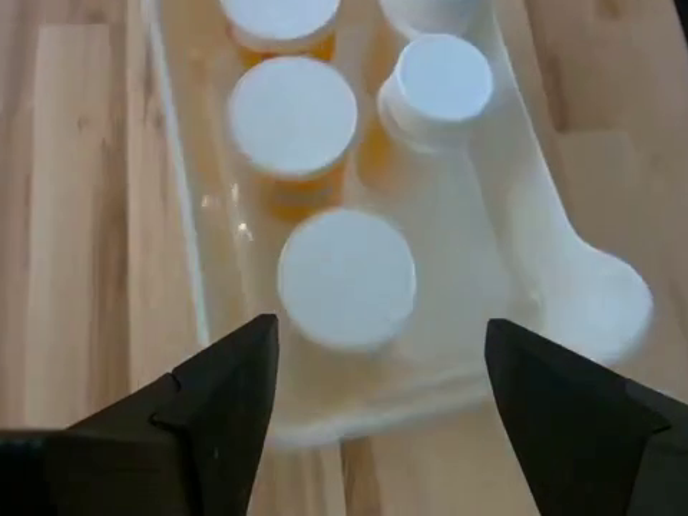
> Estimate how far from the lens the spot at pixel (546,267) is. Answer in centimetres. Roughly is fine.
about 20 centimetres
> Estimate how far from the lens the spot at pixel (344,297) is. Answer in centimetres. Roughly is fine.
about 15 centimetres
> Estimate how far from the lens the spot at pixel (96,188) is. Answer in centimetres. Roughly is fine.
about 23 centimetres
> Estimate how far from the lens the spot at pixel (197,268) is. Answer in centimetres. Roughly is fine.
about 22 centimetres
> Estimate how far from the lens the spot at pixel (538,214) is. Answer in centimetres. Roughly is fine.
about 19 centimetres
